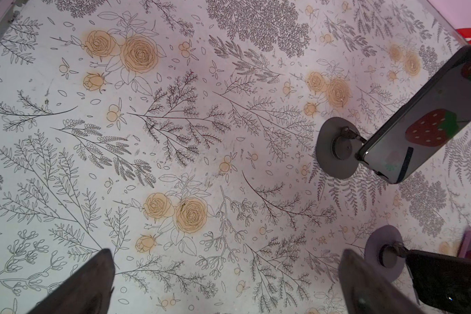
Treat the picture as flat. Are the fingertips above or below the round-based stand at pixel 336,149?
Below.
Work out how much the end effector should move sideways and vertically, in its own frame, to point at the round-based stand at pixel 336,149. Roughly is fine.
15 centimeters to the right / 8 centimeters down.
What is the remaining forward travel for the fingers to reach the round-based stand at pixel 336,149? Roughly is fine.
21 centimeters.
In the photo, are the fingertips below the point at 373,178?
Yes.
